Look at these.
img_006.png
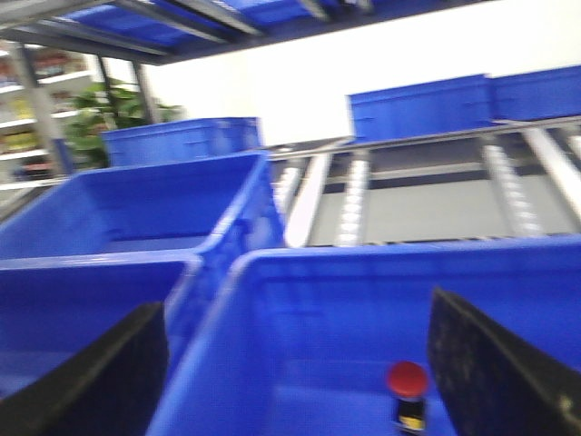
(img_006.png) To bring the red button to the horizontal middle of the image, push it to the left.
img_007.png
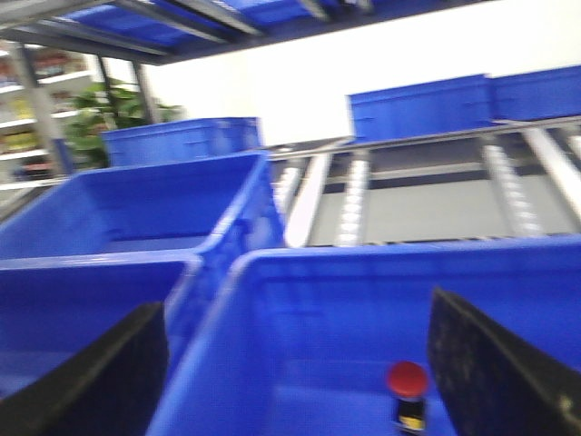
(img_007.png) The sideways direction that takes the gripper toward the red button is right.
